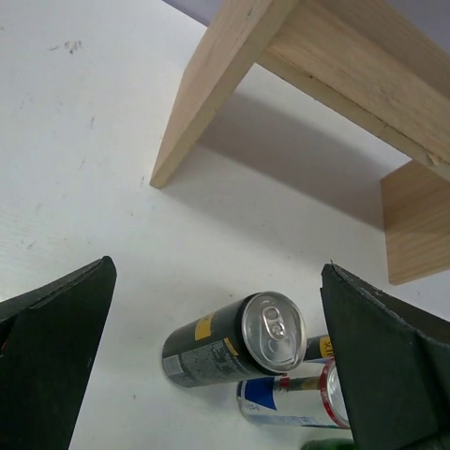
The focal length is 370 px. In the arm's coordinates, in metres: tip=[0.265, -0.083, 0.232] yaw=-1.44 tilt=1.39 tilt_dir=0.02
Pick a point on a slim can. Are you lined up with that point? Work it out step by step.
Slim can: at (252, 337)
Spot straight below the gripper: (96, 348)
Gap right in the picture ≈ 0.069 m
Gap up in the picture ≈ -0.007 m, ignoring height (the point only appears above the landing spot because of the viewpoint)
Picture right, in the arm's axes = (cos(yaw), sin(yaw)) = (cos(-1.44), sin(-1.44)) = (0.130, -0.991)
Picture up, in the arm's axes = (-sin(yaw), cos(yaw)) = (0.991, 0.130)
Move = gap right · picture right + gap up · picture up = 0.069 · (0.130, -0.991) + (-0.007) · (0.991, 0.130) = (0.002, -0.069) m
New position = tip + move = (0.265, -0.083) + (0.002, -0.069) = (0.267, -0.152) m
Length of the move = √(0.002² + (-0.069)²) = 0.069 m
Lined up (within 0.02 m)? 0.069 ≥ 0.02, so no
